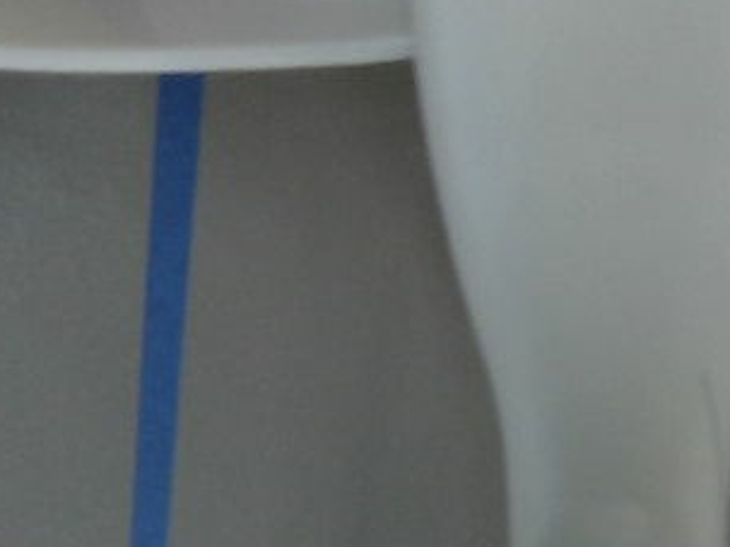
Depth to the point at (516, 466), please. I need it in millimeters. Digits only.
129
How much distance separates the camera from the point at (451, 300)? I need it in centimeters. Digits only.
20.2
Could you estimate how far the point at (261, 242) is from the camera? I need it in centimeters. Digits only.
21.9
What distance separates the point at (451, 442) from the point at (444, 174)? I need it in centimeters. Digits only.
9.8
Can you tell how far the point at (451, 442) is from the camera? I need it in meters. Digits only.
0.215
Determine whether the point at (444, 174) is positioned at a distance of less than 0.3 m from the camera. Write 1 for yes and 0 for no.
1
